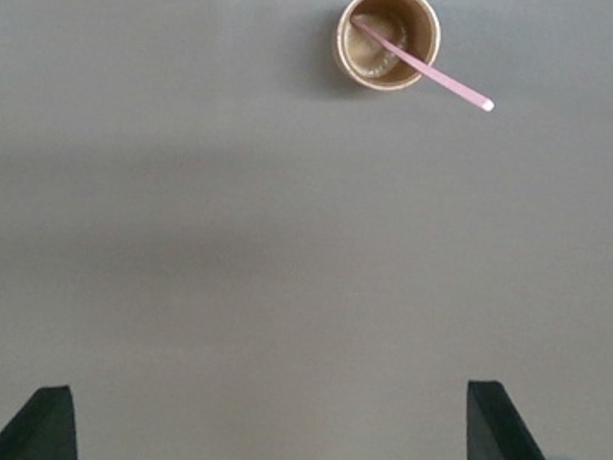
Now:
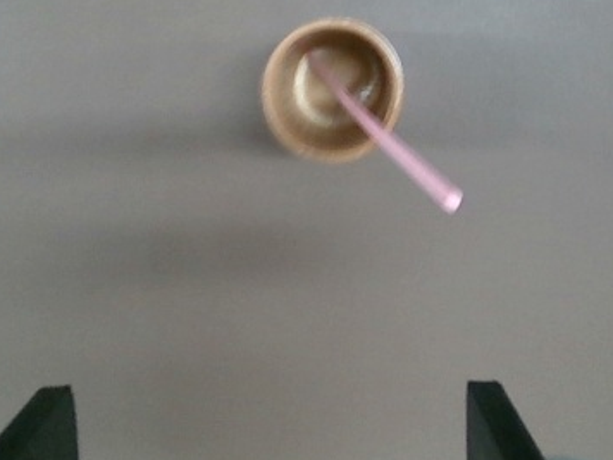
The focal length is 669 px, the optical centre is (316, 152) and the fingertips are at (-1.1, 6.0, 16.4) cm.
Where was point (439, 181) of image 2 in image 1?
[476, 99]
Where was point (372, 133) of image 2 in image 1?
[419, 68]
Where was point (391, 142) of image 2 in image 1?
[436, 72]
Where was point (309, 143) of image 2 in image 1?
[366, 80]
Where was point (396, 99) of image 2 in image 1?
[435, 47]
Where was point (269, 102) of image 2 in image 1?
[340, 45]
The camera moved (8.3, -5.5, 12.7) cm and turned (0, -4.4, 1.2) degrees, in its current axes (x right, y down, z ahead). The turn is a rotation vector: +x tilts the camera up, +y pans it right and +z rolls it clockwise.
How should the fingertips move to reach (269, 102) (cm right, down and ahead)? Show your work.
Match in image 1: (340, 45)
Lens distortion: small
With the camera's turn undone = (340, 45) rotated by (0, 4.4, -1.2) degrees = (389, 43)
Disparity in x = 389 - 269 = 120 px
Pixels from centre = 389 - 316 = 73 px
Depth = (focal length · move right - pixels from centre · move ahead) / disparity = (669 · 8.3 - 73 · 12.7) / 120 = (5552.7 - 927.1) / 120 = 4625.6 / 120 = 38.5 cm
Right of the camera = (x - centre x) · depth / focal length = (269 - 316) · 38.5 / 669 = -2.7 cm
Down from the camera = (y - centre y) · depth / focal length = (102 - 152) · 38.5 / 669 = -2.9 cm
Offset = (right, down, depth) - fingertips = (-2.7, -2.9, 38.5) - (-1.1, 6.0, 16.4) = (-1.6, -8.9, 22.1) cm
If I closed now, would that point be between the fingertips? no
